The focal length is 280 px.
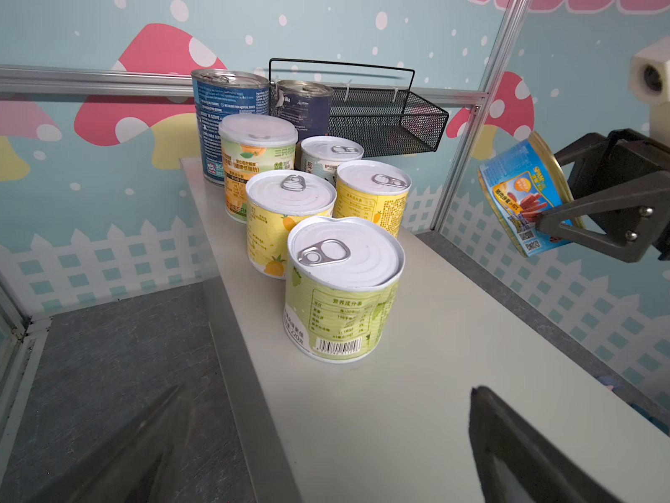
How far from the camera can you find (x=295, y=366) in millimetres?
180

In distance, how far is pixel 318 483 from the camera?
13.6 centimetres

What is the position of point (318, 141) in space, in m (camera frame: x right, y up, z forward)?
(-0.020, 0.127, 0.341)

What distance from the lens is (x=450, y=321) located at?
9.04 inches

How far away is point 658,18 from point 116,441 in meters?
0.957

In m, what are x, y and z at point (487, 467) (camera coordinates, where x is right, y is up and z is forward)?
(0.045, -0.060, 0.086)

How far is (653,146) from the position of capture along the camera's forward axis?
231mm

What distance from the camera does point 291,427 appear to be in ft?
0.499

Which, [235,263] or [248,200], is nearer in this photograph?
[248,200]

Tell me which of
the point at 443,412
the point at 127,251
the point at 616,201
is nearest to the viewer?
the point at 443,412

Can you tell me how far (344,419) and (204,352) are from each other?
488 millimetres

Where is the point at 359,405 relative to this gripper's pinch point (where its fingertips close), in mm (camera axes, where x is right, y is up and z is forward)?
(17, -36, 72)

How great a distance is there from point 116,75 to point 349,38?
45.3cm

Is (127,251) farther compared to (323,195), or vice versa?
(127,251)

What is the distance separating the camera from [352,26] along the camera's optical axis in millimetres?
594

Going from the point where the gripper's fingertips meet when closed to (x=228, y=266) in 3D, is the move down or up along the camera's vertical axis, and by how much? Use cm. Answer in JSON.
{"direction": "up", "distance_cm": 3.6}

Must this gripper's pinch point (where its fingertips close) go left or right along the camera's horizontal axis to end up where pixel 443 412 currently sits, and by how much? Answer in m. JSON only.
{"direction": "right", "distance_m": 0.067}

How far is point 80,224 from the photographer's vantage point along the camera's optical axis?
0.548 meters

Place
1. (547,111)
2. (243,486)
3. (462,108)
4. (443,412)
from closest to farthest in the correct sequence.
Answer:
1. (443,412)
2. (243,486)
3. (547,111)
4. (462,108)

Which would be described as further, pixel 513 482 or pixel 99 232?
pixel 99 232

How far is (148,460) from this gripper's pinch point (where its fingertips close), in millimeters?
52

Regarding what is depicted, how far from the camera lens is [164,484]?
0.082 m

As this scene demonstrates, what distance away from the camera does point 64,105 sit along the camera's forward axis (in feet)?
1.465

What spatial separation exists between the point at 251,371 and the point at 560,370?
217 mm

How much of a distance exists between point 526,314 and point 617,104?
0.506 metres

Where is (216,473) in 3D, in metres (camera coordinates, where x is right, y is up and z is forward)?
(-0.174, -0.304, 0.418)

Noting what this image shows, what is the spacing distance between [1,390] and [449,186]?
120.3 centimetres
